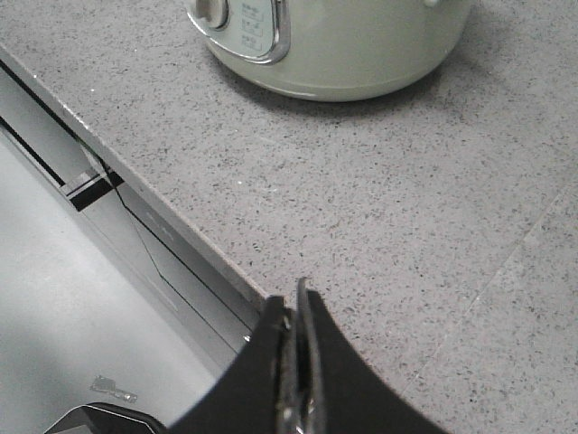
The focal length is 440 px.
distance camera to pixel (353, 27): 300 mm
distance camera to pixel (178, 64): 407 mm
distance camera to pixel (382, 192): 334 mm
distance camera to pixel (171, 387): 1073 mm
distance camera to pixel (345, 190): 335 mm
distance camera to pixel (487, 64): 419 mm
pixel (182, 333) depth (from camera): 1141 mm
